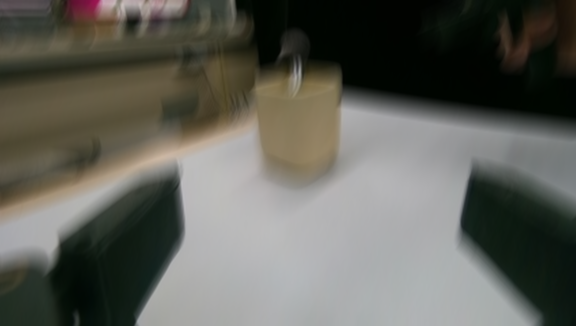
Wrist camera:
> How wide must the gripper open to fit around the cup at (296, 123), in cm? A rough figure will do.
10 cm
